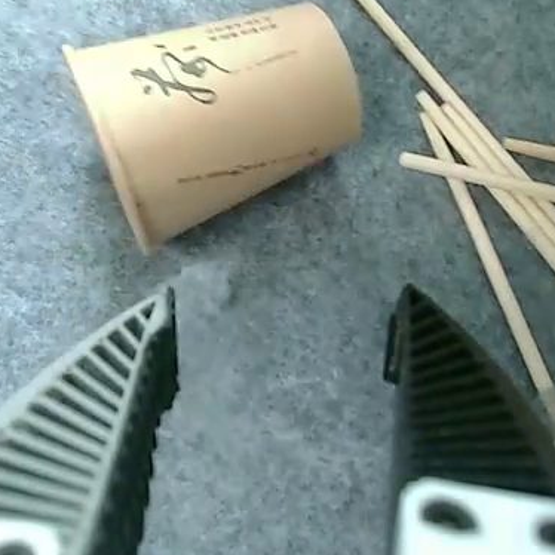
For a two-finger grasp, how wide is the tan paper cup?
About 5.1 centimeters

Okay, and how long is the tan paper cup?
About 7.6 centimeters

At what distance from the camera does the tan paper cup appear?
About 18.3 centimeters

